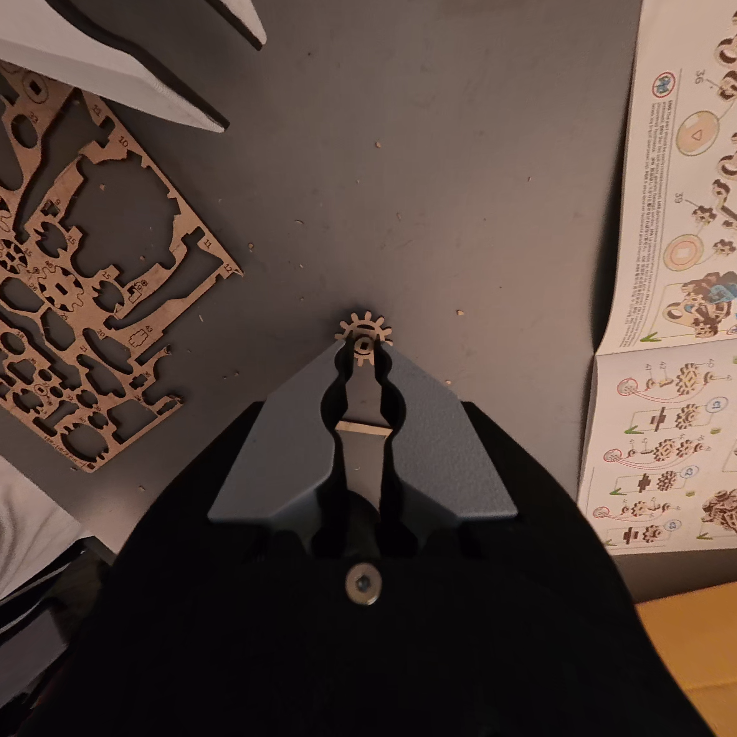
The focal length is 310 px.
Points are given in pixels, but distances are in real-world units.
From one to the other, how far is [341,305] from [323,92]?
8.7 centimetres

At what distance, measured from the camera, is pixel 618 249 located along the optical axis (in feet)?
0.449

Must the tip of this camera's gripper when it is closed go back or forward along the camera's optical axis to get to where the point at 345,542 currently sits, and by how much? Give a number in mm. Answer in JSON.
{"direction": "forward", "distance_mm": 47}

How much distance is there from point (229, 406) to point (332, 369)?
10.6 centimetres

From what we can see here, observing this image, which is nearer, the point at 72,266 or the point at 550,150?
the point at 550,150

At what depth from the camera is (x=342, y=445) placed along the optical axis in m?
0.193

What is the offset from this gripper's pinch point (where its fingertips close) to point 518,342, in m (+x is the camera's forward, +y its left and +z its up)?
(0.009, -0.080, 0.001)

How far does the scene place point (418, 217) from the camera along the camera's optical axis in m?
0.142

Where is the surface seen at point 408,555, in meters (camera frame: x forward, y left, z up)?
(0.222, -0.029, -0.134)

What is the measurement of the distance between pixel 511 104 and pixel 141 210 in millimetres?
169

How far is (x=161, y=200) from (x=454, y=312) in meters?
0.150

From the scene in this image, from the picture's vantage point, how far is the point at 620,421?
0.172 metres

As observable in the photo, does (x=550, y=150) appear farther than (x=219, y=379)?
No

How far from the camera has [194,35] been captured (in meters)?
0.121

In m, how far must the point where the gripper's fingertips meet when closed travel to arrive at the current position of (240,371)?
0.077

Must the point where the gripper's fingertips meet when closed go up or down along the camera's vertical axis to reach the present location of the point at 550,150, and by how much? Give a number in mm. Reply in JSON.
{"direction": "up", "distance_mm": 78}

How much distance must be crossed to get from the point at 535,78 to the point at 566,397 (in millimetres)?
147

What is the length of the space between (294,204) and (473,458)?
5.21 inches

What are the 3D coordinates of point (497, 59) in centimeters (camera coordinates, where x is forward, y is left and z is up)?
(11.9, -5.0, 11.9)

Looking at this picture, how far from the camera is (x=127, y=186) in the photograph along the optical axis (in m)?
0.143

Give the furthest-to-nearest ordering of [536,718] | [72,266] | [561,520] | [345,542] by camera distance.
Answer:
1. [345,542]
2. [72,266]
3. [561,520]
4. [536,718]

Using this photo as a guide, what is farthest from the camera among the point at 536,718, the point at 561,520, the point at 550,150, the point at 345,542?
the point at 345,542

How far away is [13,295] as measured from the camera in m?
0.165

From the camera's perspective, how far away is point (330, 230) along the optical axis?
0.146m

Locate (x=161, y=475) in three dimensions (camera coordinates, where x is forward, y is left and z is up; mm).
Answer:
(211, 141, -73)

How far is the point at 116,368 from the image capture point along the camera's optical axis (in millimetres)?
178

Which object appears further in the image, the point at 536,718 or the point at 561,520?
the point at 561,520
